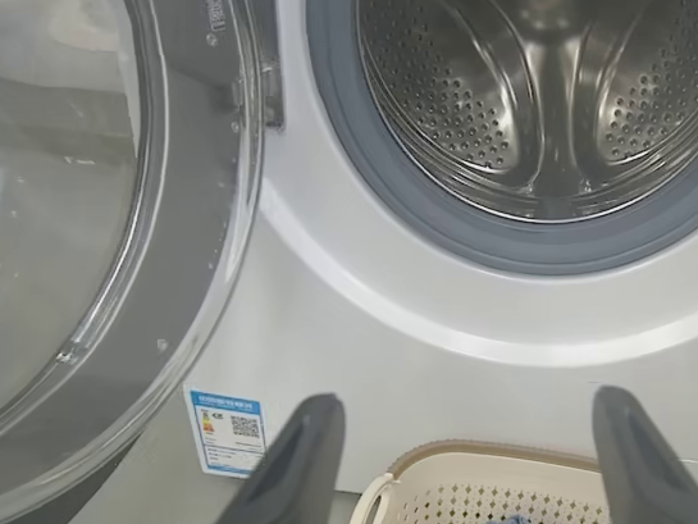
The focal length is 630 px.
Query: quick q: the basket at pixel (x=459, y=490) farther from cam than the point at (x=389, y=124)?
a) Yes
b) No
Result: a
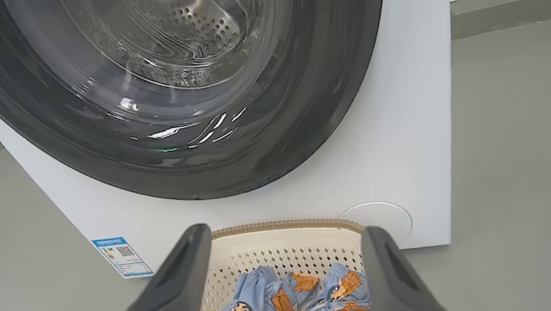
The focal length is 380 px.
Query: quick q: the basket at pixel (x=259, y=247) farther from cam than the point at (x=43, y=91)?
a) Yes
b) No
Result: a
